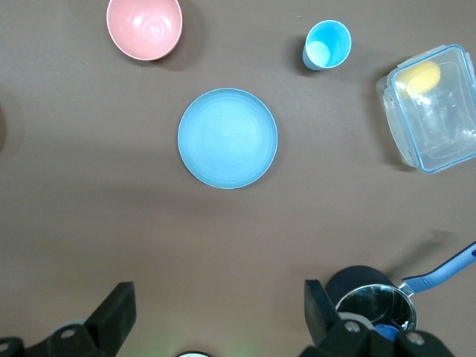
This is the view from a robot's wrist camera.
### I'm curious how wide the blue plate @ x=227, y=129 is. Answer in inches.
It's about 7.9 inches across.

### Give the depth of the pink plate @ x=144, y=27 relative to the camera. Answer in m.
Looks like 0.548 meters.

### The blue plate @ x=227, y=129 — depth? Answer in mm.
Roughly 590 millimeters from the viewpoint.

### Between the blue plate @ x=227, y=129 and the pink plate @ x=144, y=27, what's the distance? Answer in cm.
~24.9 centimeters

